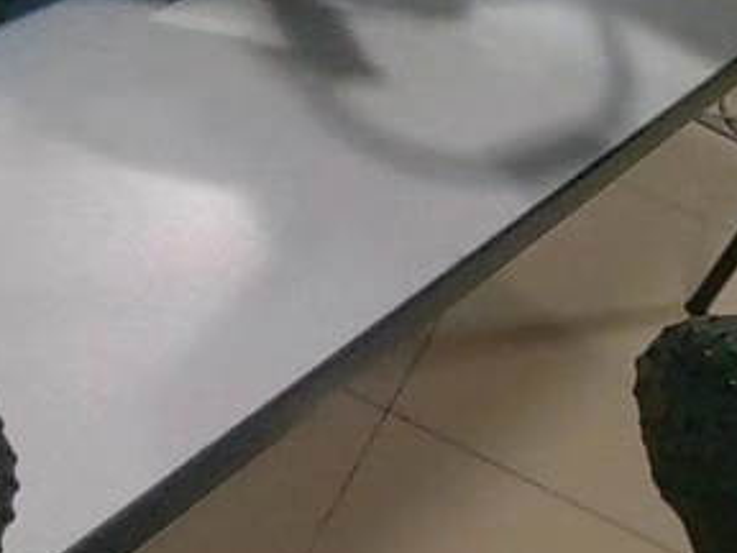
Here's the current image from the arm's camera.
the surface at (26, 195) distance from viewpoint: 20.5 centimeters.
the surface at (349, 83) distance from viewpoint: 25.5 centimeters.
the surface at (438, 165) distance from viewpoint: 24.2 centimeters.
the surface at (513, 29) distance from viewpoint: 28.7 centimeters.
